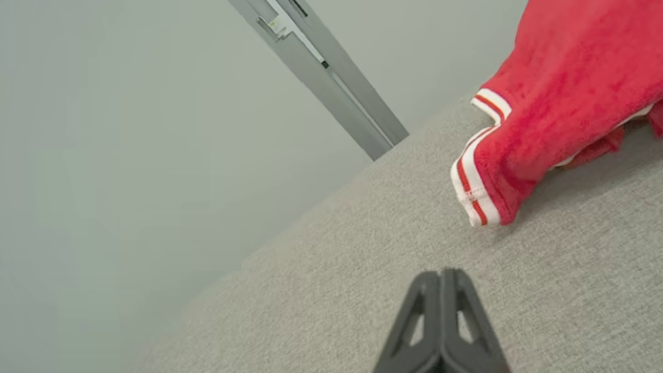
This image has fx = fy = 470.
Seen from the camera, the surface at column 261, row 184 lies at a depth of 80.2 cm.
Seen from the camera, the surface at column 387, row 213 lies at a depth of 34.3 cm.
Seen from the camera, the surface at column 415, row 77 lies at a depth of 71.6 cm.
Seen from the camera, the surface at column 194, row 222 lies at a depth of 84.1 cm.
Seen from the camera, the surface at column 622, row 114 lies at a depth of 18.6 cm.
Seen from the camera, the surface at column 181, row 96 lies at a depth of 74.2 cm.
